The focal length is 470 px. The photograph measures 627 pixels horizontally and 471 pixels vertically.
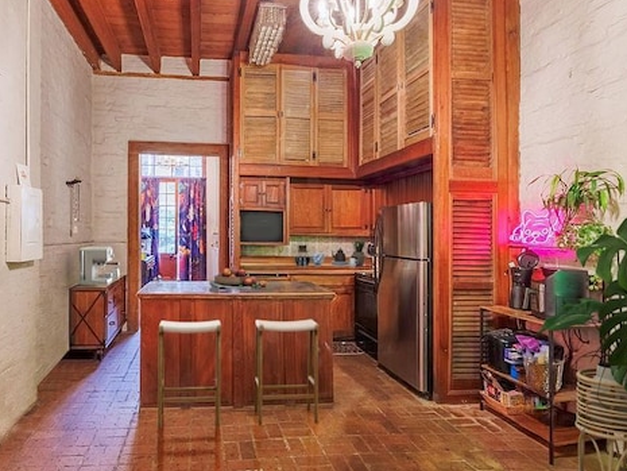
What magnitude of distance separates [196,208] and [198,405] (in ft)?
17.4

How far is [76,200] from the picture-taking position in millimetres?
5061

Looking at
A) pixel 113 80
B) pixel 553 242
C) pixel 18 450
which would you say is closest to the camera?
pixel 18 450

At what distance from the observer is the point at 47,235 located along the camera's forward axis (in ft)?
13.6

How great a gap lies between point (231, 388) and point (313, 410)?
0.65 meters

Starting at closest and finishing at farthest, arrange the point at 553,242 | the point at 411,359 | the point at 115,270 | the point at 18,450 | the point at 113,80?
the point at 18,450 → the point at 553,242 → the point at 411,359 → the point at 115,270 → the point at 113,80

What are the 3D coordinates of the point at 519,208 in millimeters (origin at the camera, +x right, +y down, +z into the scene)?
(1604, -207, 3840)

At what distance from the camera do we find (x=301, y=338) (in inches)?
146

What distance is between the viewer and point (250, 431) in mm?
3109

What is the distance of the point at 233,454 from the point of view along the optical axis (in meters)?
2.75

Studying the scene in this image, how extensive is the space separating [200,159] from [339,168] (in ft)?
12.2

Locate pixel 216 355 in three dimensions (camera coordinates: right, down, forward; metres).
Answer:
(-0.67, 0.82, 3.17)

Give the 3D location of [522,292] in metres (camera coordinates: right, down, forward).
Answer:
(1.45, 0.40, 3.41)

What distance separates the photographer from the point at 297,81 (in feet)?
18.7

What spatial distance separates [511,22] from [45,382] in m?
4.87

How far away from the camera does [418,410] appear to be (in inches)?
141

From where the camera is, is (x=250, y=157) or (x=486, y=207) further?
(x=250, y=157)

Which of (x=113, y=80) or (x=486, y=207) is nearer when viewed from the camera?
(x=486, y=207)

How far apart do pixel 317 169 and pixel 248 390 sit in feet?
9.76

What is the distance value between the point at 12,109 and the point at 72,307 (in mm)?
2317

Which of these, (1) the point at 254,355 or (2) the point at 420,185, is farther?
(2) the point at 420,185

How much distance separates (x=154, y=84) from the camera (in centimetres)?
611

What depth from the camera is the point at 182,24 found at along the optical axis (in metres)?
5.13
